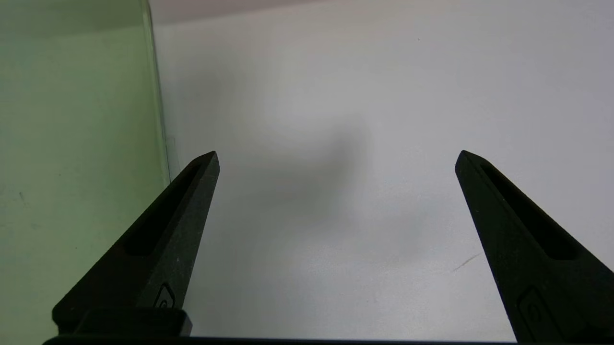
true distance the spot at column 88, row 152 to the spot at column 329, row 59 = 18.8 centimetres
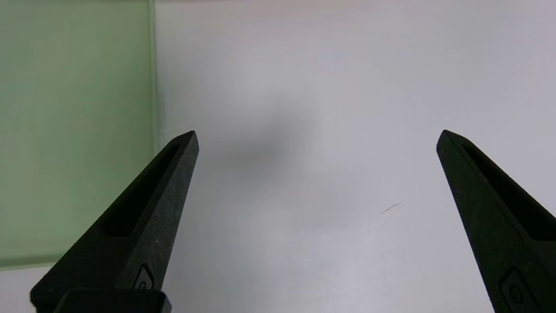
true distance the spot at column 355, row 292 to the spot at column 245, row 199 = 12.5 centimetres
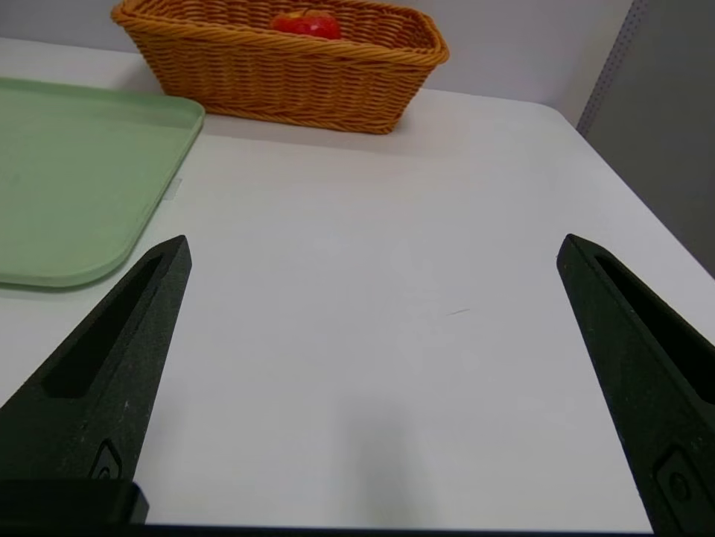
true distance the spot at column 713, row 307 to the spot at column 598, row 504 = 20.0 centimetres
